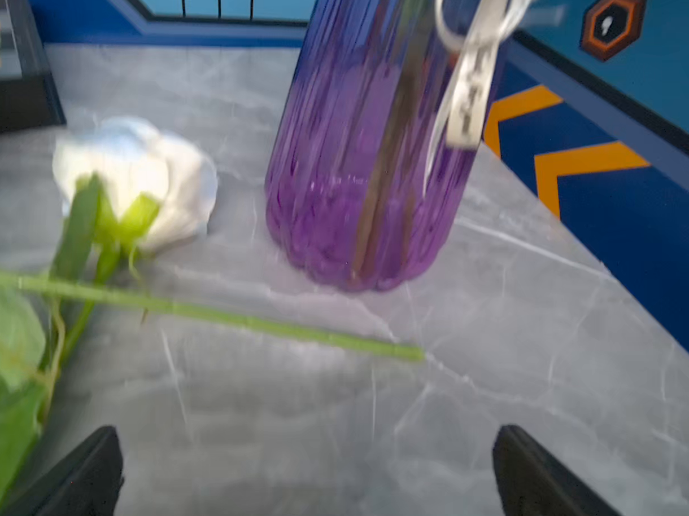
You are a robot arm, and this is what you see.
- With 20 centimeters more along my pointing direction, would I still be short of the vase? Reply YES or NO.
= NO
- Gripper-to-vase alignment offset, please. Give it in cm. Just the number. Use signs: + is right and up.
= +2.3, +1.2
